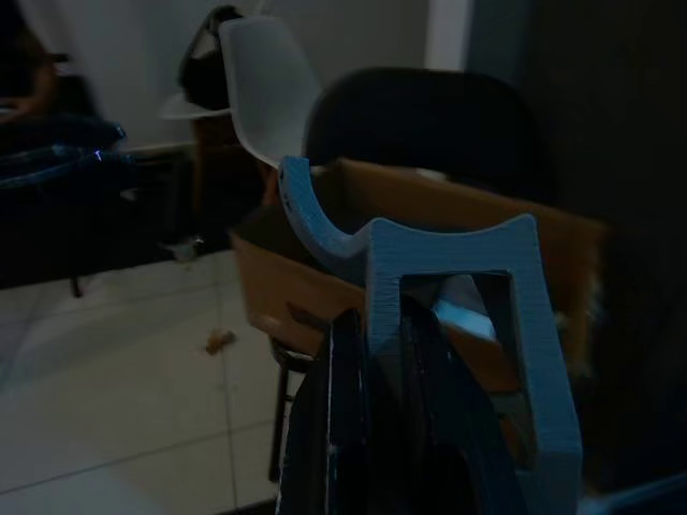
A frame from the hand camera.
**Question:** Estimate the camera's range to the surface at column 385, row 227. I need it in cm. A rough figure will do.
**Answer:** Approximately 9 centimetres.

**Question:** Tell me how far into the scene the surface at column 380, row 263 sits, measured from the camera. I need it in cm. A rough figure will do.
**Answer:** 9 centimetres from the camera.

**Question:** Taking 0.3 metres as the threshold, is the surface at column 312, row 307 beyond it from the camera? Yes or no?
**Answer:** yes

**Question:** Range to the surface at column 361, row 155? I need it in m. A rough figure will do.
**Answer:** It's 0.83 metres away.

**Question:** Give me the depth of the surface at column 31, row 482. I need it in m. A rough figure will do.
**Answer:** Its depth is about 0.91 metres.

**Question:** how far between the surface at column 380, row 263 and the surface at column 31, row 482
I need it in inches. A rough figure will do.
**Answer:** That's roughly 46 inches.

